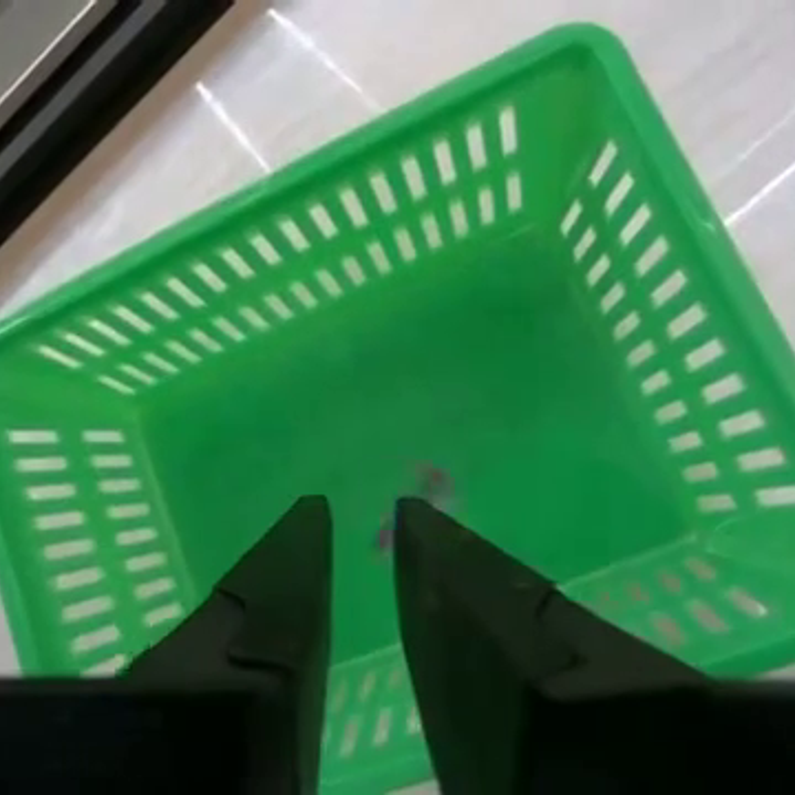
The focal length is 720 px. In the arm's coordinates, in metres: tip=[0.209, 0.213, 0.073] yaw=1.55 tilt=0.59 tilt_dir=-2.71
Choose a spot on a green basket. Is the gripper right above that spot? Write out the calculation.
Green basket: pixel (645, 332)
Spot straight below the gripper: (423, 530)
Error right in the picture ≈ 0.050 m
Error up in the picture ≈ 0.040 m
Picture right, in the arm's axes = (cos(yaw), sin(yaw)) = (cos(1.55), sin(1.55)) = (0.021, 1.000)
Picture up, in the arm's axes = (-sin(yaw), cos(yaw)) = (-1.000, 0.021)
Move = error right × picture right + error up × picture up = 0.050 × (0.021, 1.000) + 0.040 × (-1.000, 0.021) = (-0.039, 0.051) m
New position = tip + move = (0.209, 0.213) + (-0.039, 0.051) = (0.170, 0.264) m
Length of the move = √((-0.039)² + 0.051²) = 0.064 m
Lined up (within 0.02 m)? 0.064 ≥ 0.02, so no
